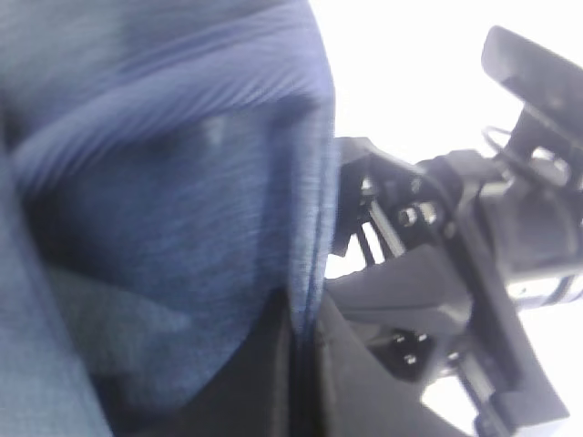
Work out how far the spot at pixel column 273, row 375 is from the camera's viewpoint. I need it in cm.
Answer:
about 7.7 cm
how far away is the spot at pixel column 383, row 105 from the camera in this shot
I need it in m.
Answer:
about 0.548 m
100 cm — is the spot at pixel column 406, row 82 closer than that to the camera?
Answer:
yes
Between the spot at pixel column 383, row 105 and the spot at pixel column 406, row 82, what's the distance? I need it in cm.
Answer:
about 7.2 cm
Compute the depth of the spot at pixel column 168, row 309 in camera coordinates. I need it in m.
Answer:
about 0.120 m
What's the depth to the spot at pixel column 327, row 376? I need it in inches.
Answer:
about 3.1 in
